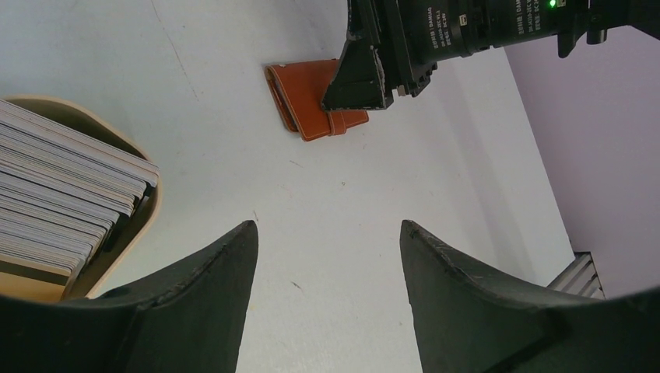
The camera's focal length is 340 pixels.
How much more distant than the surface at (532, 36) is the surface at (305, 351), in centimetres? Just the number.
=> 6.1
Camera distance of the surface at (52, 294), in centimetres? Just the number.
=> 17.4
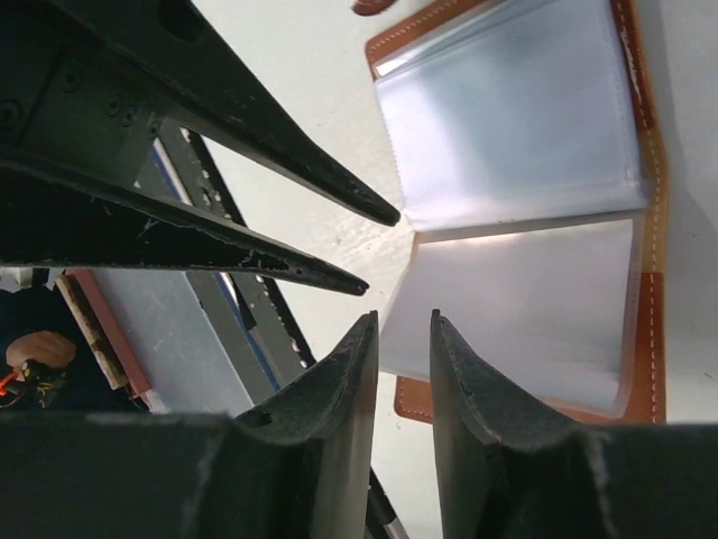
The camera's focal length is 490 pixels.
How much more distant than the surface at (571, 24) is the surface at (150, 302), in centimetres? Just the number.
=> 42.9
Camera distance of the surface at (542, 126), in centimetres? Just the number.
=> 14.3
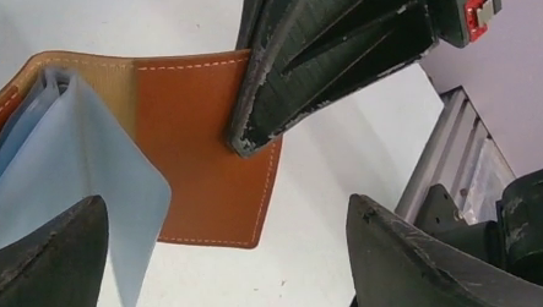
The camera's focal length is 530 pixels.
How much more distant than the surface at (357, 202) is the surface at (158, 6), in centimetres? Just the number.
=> 20.2
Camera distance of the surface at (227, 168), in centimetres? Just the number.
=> 19.9
